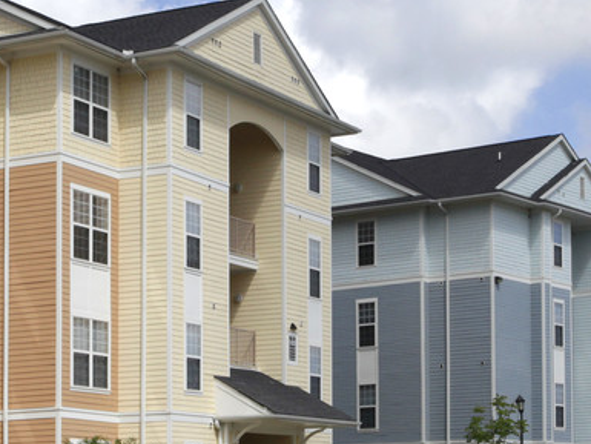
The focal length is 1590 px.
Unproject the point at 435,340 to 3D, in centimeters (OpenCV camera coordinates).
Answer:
(496, 421, 5697)

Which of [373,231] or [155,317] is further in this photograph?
[373,231]

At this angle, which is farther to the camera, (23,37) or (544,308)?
(544,308)

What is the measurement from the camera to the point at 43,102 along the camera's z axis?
38.7 meters

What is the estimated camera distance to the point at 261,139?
1828 inches

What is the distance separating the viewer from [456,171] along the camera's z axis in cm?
5915

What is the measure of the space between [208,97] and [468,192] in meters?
16.8

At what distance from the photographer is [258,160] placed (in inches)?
1822

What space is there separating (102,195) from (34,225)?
2.07 meters

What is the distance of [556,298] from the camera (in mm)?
59765

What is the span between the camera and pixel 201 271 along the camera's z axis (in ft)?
135

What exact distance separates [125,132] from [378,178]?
19.8 m

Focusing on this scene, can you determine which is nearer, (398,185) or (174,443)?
(174,443)

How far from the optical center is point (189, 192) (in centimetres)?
4092

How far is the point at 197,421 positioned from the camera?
132ft

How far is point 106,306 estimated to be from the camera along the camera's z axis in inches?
1566

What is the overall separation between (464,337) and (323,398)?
1000 centimetres

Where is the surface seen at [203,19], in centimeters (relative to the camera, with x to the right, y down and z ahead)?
(-244, -538, 4218)

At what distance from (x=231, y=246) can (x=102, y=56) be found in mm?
8040

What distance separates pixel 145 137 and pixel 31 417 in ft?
25.1

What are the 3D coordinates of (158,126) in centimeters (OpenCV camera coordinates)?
(-347, -242, 4036)
